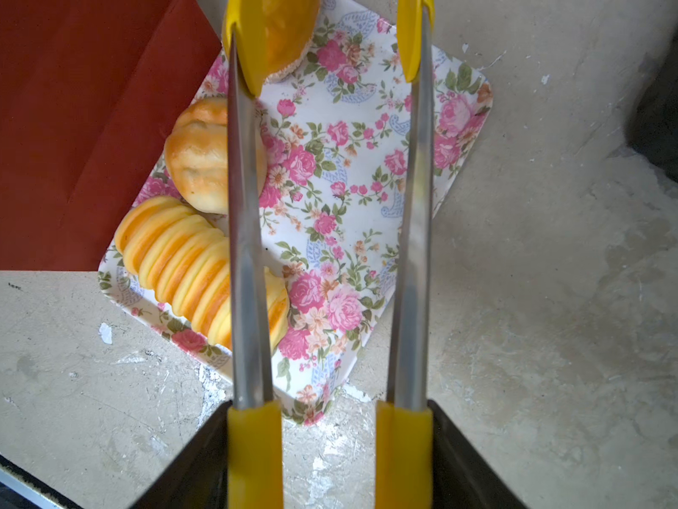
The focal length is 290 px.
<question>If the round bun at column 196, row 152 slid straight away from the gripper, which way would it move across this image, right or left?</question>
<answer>left</answer>
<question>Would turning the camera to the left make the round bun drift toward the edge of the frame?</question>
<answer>no</answer>
